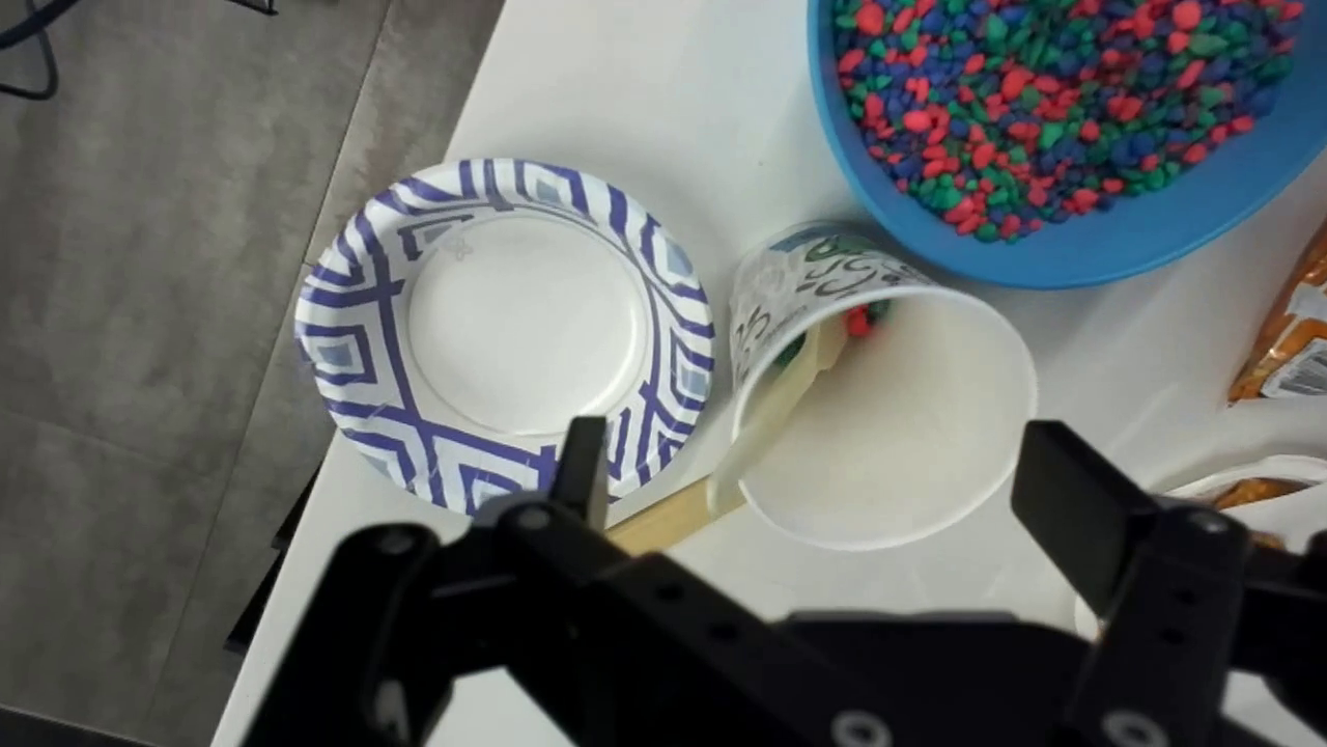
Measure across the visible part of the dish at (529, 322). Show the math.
Real size ≈ 15.0 cm
Edges: (305, 355), (708, 309)
Size in the image = √((708 − 305)² + (355 − 309)²) = 406 px
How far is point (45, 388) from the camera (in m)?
1.29
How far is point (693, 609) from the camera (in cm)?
8.8
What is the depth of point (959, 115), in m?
0.25
